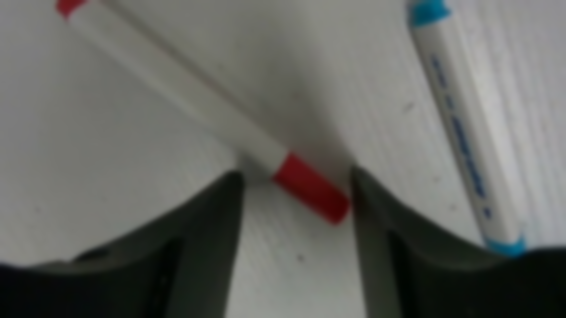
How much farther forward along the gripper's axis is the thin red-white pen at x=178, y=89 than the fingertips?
Looks like 22 mm.
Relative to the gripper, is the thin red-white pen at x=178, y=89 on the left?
Yes.
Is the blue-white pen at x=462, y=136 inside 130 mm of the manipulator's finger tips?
Yes.
